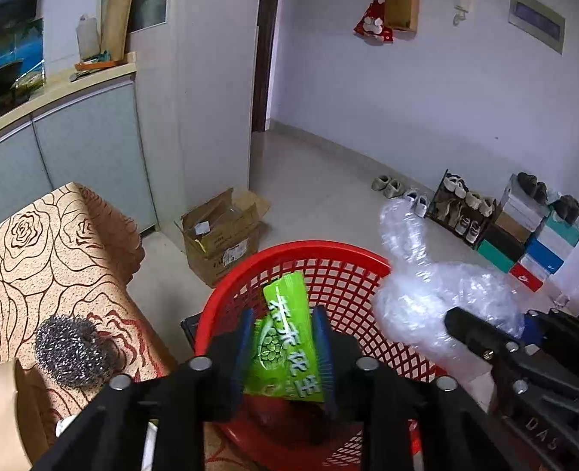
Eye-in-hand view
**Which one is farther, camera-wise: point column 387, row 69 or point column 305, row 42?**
Point column 305, row 42.

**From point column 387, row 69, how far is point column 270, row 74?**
About 0.99 m.

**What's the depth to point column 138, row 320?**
About 0.17 m.

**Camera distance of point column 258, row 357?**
About 0.11 m.

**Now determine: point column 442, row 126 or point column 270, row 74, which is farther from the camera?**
Point column 270, row 74.

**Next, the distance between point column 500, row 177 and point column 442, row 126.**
About 0.50 m.

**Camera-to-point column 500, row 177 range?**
About 1.26 m.

